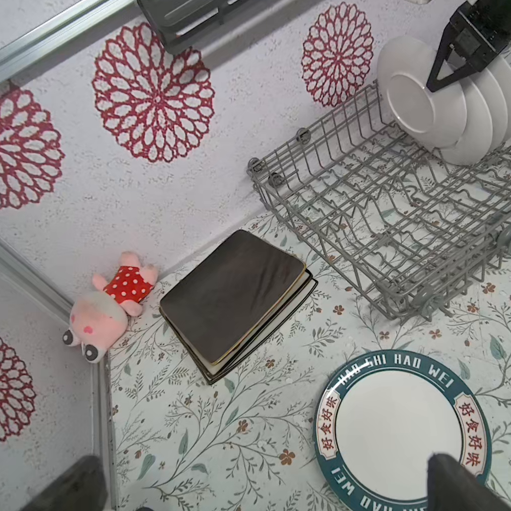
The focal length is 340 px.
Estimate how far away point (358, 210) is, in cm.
63.4
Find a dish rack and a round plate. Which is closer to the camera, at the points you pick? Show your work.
Dish rack: pixel (410, 224), depth ~ 56.1 cm
Round plate: pixel (400, 410), depth ~ 38.5 cm
Comparison: 38.5 < 56.1
Closer: round plate
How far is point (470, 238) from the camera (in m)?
0.497
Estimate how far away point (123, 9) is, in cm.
52.3
